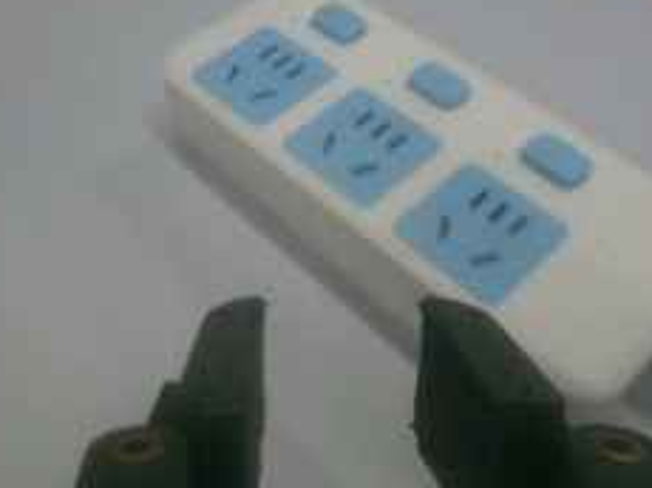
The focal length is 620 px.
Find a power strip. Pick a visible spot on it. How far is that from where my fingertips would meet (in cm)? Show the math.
Where the fingertips would meet: pixel (336, 342), depth ≈ 11.2 cm
Power strip: pixel (457, 200), depth ≈ 16.7 cm
Ahead = object depth - fingertip depth = 16.7 - 11.2 = 5.5 cm
Right of the fingertips ≈ 3.7 cm
Down from the fingertips ≈ -3.5 cm
Total distance = √(ahead² + right² + down²) = √(5.5² + 3.7² + (-3.5)²) = 7.5 cm
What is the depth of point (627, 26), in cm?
24.2
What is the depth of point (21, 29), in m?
0.254
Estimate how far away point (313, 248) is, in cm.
19.6
